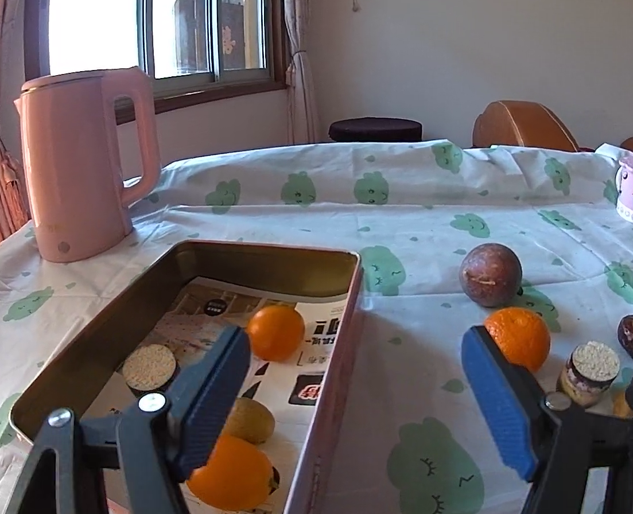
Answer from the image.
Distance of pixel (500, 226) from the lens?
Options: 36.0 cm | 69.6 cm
36.0 cm

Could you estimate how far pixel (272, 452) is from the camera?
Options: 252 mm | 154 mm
154 mm

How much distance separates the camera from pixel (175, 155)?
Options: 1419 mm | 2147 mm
1419 mm

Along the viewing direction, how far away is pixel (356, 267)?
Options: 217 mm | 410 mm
217 mm

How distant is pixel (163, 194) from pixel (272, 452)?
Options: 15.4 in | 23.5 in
15.4 in

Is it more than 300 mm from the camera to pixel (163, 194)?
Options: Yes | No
Yes

